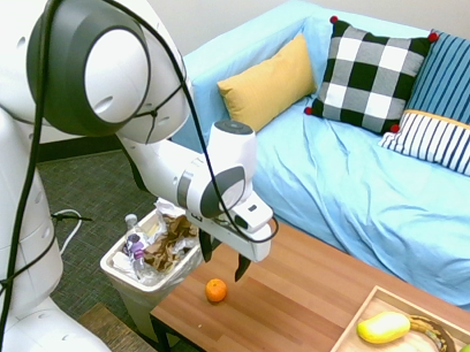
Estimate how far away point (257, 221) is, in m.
0.857
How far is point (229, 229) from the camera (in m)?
0.919
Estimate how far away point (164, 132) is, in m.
0.544
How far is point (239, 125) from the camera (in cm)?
80.1
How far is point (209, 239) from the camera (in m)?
1.000
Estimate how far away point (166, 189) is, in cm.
76.7
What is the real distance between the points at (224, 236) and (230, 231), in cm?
2.7
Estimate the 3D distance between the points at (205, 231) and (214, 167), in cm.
25.7
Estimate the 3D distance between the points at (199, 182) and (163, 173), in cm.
6.9
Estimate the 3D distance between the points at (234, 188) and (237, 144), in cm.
7.4
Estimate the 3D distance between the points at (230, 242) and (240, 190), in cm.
17.6
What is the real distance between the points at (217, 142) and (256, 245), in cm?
21.6
